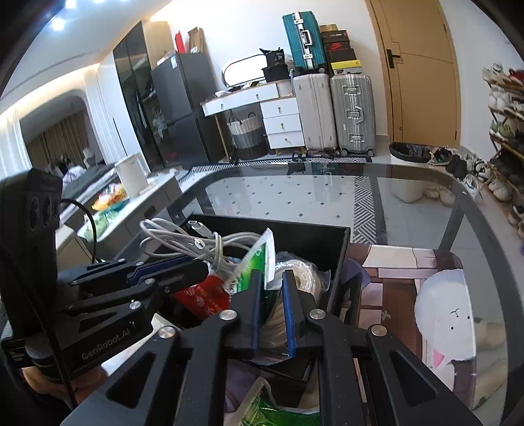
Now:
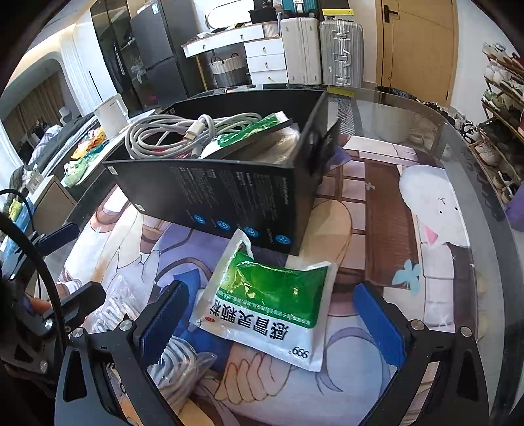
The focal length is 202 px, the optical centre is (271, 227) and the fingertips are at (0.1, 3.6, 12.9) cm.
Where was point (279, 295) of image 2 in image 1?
out of view
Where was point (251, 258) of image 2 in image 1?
[271, 403]
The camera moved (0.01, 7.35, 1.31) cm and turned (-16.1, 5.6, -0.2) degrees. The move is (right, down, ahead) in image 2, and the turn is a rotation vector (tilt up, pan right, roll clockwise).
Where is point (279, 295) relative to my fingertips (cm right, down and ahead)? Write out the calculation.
Same point in image 1: out of view, so can't triangulate
Estimated depth ≈ 10.7 cm
Right of the camera ≈ 0.4 cm
Down from the camera ≈ 3.8 cm
Offset = (right, down, depth) - fingertips = (0.4, 3.8, 10.7) - (0.1, 3.6, 12.9) = (0.3, 0.2, -2.2) cm
Is that point where the fingertips would close? yes
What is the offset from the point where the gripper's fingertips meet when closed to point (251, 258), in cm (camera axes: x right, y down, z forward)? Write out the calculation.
Same point in image 1: (271, 403)
Lens distortion: too large to triangulate
Estimated depth ≈ 12.0 cm
Right of the camera = (x - centre x) * depth / focal length = (251 - 271) * 12.0 / 202 = -1.2 cm
Down from the camera = (y - centre y) * depth / focal length = (258 - 227) * 12.0 / 202 = 1.8 cm
Offset = (right, down, depth) - fingertips = (-1.2, 1.8, 12.0) - (0.1, 3.6, 12.9) = (-1.3, -1.8, -0.9) cm
Is that point where the fingertips would close? no
